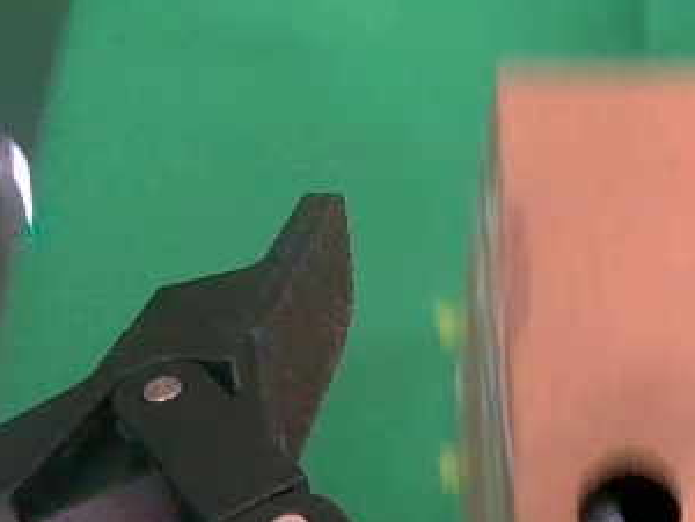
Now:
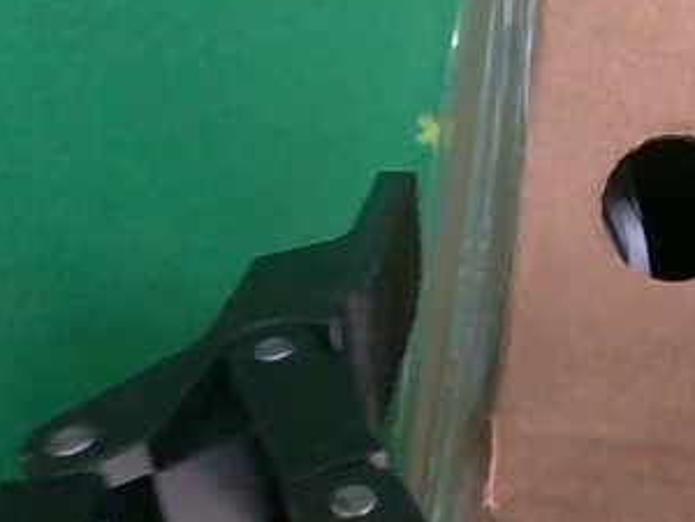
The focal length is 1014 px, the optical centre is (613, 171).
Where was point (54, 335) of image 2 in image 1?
out of view
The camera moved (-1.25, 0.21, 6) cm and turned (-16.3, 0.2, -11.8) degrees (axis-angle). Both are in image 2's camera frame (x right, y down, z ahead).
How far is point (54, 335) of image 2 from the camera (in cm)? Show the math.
In image 1: out of view, so can't triangulate
Estimated depth ≈ 36.0 cm
